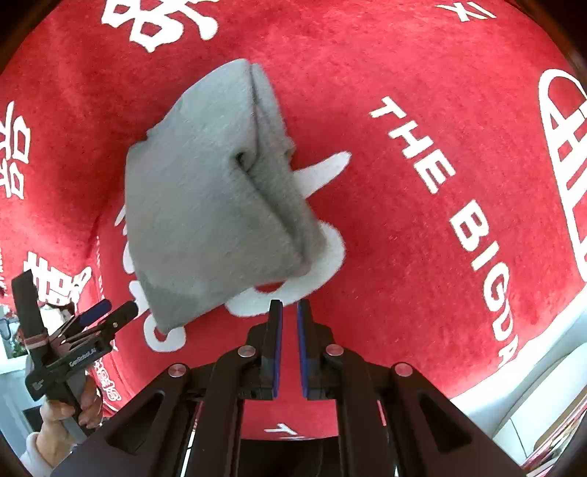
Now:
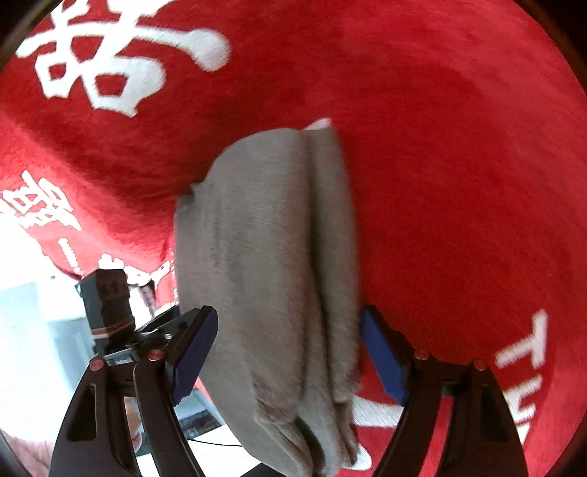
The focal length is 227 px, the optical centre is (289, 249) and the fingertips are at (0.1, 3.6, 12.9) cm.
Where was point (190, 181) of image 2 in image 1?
[148, 127]
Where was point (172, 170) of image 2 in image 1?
[145, 107]
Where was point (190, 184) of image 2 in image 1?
[147, 130]
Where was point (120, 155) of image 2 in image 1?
[122, 79]
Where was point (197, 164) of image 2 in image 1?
[161, 108]
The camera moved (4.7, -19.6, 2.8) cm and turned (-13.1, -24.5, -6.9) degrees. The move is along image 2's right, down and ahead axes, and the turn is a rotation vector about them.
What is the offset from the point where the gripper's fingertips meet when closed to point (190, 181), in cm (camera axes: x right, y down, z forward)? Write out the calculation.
In image 1: (148, 127)
Lens distortion: too large to triangulate
Depth by eye ≈ 24.7 cm
Right of the camera ≈ -11.9 cm
Down from the camera ≈ -8.1 cm
Offset = (right, down, depth) - fingertips = (-11.9, -8.1, 24.7) - (0.1, 3.6, 12.9) = (-12.0, -11.7, 11.8) cm
If I closed now, would that point be between the fingertips? no
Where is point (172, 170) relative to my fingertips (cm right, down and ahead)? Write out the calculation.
In image 1: (145, 107)
Lens distortion: too large to triangulate
Depth by eye ≈ 20.9 cm
Right of the camera ≈ -12.4 cm
Down from the camera ≈ -8.4 cm
Offset = (right, down, depth) - fingertips = (-12.4, -8.4, 20.9) - (0.1, 3.6, 12.9) = (-12.5, -12.0, 8.0) cm
If I closed now, would that point be between the fingertips? no
